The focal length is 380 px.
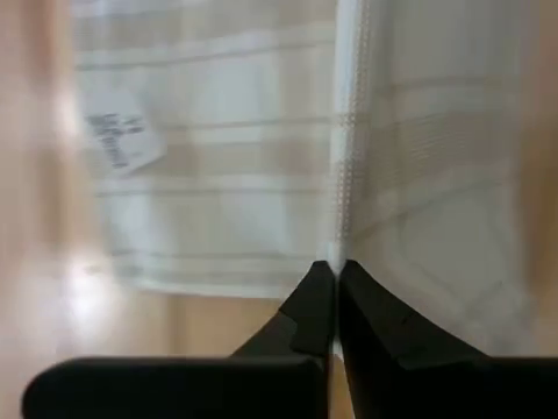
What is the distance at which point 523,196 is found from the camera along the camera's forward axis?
17.2cm

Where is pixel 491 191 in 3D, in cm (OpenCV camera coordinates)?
(10.3, -0.9, 17.7)

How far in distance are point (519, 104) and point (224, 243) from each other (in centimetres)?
17.6

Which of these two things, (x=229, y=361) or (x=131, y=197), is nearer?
(x=229, y=361)

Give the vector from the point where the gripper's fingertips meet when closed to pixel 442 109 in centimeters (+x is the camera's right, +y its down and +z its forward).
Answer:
(6.3, -6.8, 7.0)

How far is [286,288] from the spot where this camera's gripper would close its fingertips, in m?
0.124

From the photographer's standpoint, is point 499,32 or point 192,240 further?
point 192,240

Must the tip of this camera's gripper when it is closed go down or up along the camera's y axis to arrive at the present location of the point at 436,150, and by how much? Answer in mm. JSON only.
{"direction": "up", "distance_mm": 49}

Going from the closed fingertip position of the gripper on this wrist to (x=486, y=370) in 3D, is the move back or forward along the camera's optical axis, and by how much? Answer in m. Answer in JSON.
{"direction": "back", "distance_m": 0.075}

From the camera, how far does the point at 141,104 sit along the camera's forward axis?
0.798ft

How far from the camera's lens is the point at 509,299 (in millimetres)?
181

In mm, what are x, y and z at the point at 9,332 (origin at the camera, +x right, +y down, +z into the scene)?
(-233, 107, 337)

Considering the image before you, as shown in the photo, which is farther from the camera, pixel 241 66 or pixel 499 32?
pixel 241 66

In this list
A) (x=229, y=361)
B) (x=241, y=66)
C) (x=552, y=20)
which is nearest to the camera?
(x=229, y=361)

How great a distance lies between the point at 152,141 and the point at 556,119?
22.1cm

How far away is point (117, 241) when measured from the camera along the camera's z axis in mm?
272

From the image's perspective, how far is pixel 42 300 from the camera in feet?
1.030

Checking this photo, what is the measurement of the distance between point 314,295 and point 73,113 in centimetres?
25.1

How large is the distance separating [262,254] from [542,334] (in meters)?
0.155

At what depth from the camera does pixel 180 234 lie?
0.250 m

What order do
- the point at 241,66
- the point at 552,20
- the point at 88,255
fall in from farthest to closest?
1. the point at 88,255
2. the point at 241,66
3. the point at 552,20

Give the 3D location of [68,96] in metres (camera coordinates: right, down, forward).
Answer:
(-0.144, -0.077, 0.264)

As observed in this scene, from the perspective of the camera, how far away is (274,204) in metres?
0.222

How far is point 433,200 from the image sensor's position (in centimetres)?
18.8

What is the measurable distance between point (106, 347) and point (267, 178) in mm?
194

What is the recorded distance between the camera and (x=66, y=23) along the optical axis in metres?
0.253

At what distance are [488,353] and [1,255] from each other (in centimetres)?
36.5
